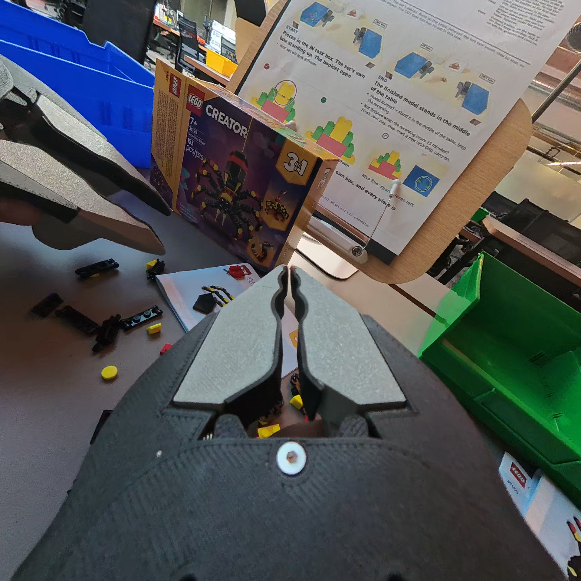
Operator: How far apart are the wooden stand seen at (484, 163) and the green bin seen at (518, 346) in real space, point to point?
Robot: Approximately 0.35 meters.
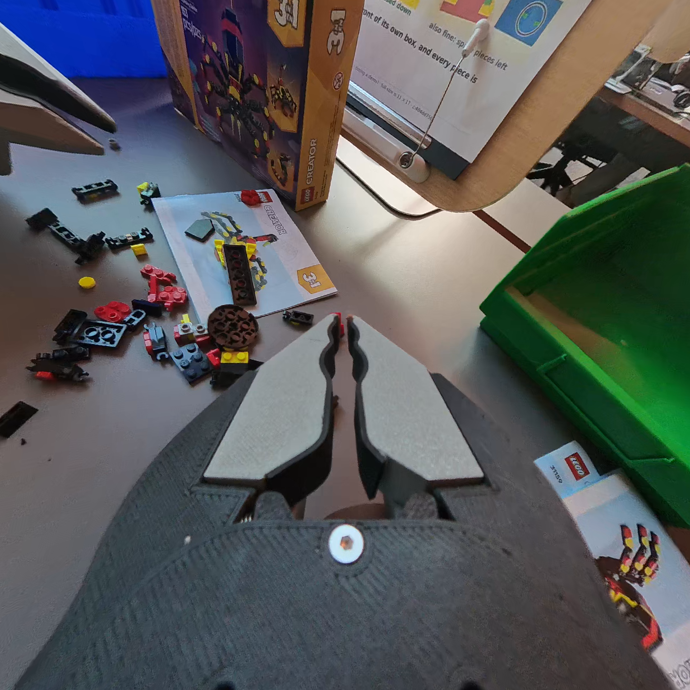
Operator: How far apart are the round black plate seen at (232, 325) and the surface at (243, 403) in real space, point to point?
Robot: Approximately 0.12 meters.
